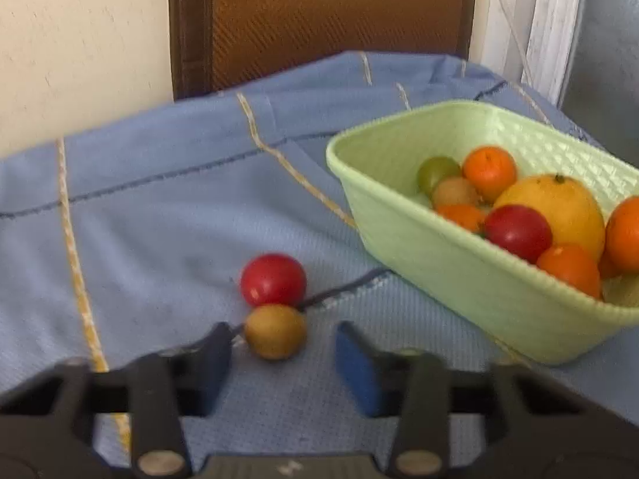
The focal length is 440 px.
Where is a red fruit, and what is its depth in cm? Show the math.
Pixel: (273, 279)
Opposite edges: (240, 280), (306, 280)
Size in pixels = 306 - 240 = 66 px
Real size ≈ 2.8 cm
Distance = focal length · real size / size in pixels = 440 · 2.8 / 66 = 18.7 cm
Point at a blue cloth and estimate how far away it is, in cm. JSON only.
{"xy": [176, 197], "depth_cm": 27.1}
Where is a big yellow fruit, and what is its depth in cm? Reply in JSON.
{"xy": [563, 200], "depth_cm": 16.9}
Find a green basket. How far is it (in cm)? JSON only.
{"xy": [520, 305], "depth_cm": 14.9}
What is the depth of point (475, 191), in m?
0.231
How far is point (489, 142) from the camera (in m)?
0.289
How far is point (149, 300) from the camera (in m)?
0.194
